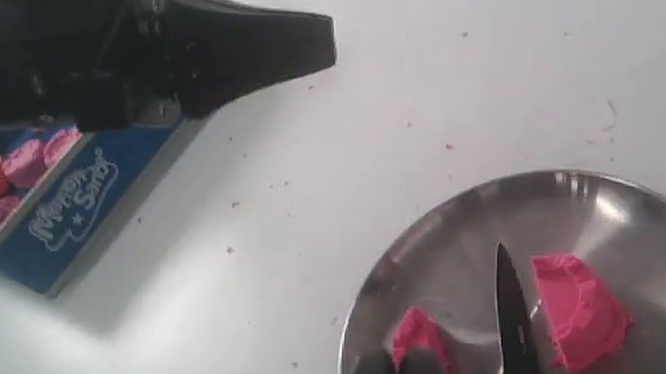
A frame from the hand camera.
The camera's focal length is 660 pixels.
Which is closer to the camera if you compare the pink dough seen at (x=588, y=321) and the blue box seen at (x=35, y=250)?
the pink dough
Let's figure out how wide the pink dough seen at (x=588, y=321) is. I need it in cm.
4.1 cm
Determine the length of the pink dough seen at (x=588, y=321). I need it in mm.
65 mm
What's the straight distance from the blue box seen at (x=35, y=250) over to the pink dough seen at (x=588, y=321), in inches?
22.1 in
